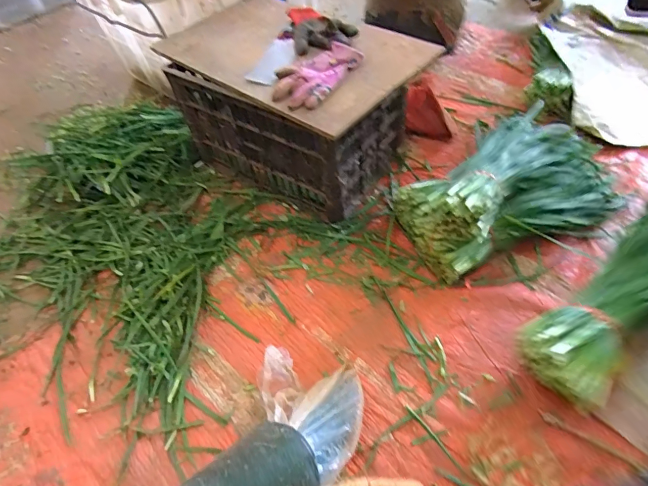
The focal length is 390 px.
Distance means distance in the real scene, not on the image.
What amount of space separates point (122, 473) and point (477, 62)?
4.644ft

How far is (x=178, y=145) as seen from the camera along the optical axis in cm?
105.9

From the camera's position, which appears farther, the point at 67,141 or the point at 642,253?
the point at 67,141

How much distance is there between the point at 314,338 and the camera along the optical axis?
2.523 ft

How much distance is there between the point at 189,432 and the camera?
0.68 meters

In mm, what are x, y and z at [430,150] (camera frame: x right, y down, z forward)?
(293, -253, 1082)

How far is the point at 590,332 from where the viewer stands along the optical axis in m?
0.60

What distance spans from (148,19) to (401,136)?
2.346ft

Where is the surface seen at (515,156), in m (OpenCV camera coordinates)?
(0.390, -0.177, 0.803)

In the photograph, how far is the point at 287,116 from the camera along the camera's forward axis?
72.9 centimetres

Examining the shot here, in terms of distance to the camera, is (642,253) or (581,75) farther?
(581,75)

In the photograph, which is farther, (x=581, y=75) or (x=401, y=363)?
(x=581, y=75)

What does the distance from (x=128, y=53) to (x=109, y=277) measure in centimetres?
82.4

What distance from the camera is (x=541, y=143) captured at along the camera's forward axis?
0.87m

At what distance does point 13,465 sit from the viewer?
666mm

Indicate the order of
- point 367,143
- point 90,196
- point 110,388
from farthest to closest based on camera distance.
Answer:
point 90,196
point 367,143
point 110,388

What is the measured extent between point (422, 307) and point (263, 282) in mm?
336

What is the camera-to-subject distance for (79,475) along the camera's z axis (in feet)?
2.13

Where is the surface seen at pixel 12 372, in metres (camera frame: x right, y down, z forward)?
(-0.609, 0.253, 0.771)

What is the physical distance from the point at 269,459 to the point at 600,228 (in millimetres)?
794

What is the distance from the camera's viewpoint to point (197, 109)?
0.94 metres

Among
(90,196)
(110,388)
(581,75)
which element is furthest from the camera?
(581,75)

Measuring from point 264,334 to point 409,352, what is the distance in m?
0.28
